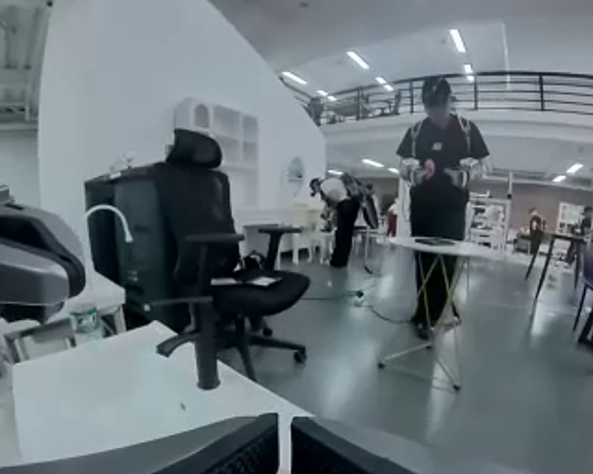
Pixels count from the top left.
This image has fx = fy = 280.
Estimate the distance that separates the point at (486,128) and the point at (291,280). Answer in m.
about 5.039m
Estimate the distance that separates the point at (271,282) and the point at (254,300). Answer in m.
about 0.192m
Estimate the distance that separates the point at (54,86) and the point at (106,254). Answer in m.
about 1.074m
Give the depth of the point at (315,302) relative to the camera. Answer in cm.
about 228.8cm
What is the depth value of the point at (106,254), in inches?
about 61.0in
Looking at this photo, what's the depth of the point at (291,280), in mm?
about 1338mm
